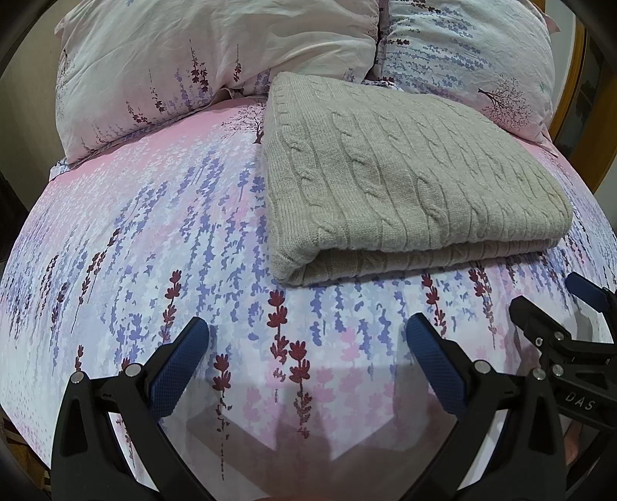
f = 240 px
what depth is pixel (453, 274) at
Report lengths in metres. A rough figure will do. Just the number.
0.13
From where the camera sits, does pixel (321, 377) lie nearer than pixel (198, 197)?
Yes
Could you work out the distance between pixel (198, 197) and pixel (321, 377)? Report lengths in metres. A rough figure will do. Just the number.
0.15
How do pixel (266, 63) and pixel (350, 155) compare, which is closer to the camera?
pixel (350, 155)
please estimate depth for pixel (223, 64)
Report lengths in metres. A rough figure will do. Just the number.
0.20
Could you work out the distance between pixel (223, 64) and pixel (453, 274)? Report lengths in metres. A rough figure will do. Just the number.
0.31
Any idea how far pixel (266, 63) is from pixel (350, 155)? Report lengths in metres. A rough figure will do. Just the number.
0.21
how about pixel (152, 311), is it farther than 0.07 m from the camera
Yes
